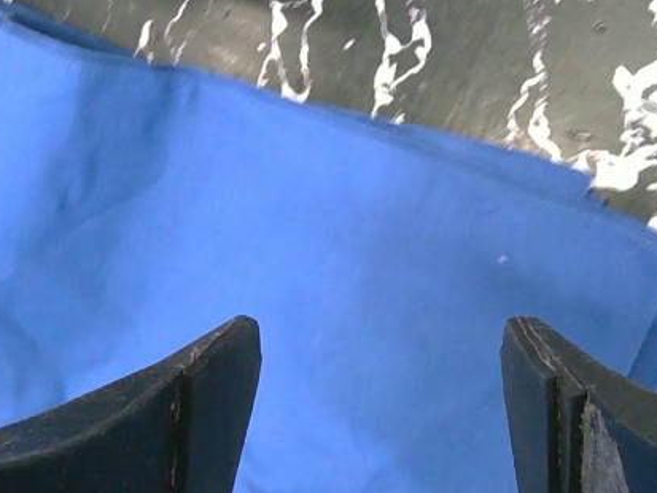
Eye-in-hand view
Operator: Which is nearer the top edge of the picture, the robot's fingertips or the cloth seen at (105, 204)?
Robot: the cloth seen at (105, 204)
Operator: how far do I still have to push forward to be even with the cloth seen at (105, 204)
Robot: 9.8 cm
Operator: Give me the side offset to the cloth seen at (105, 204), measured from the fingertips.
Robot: left by 11.5 cm
